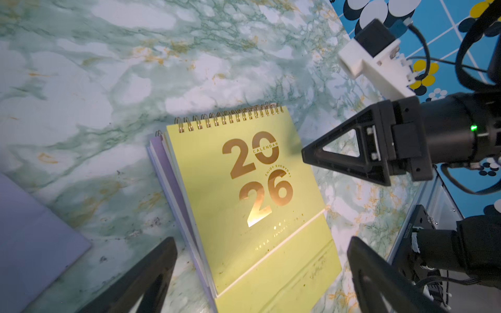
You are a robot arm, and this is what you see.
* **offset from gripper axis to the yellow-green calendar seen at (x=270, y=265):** right by 11 mm, down by 84 mm
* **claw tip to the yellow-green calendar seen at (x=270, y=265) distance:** 94 mm
